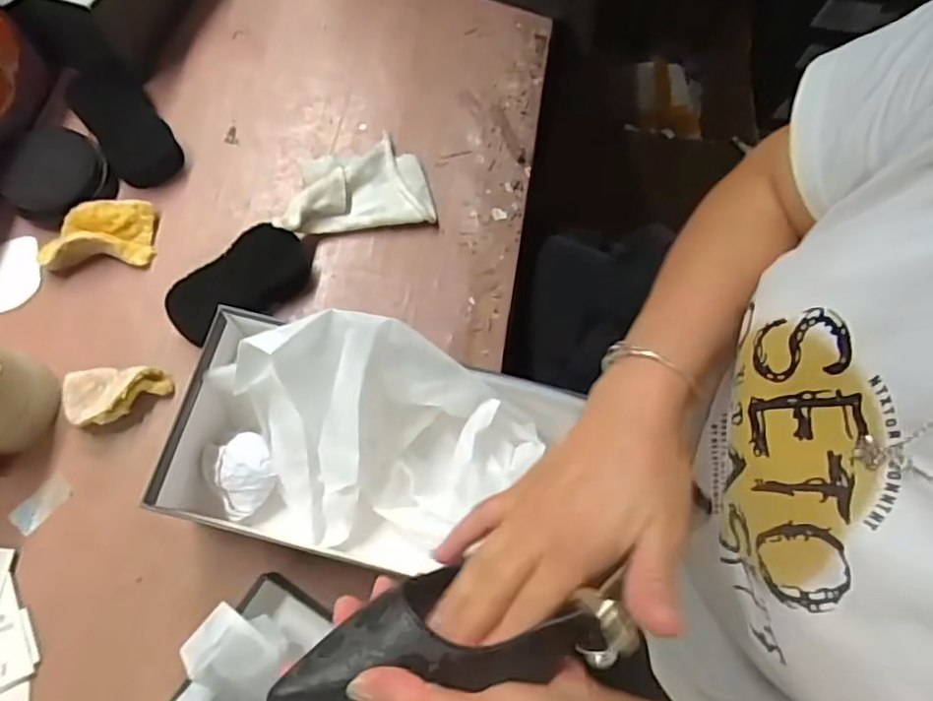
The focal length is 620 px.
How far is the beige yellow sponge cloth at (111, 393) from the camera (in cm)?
51.9
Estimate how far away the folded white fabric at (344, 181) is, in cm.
59.2
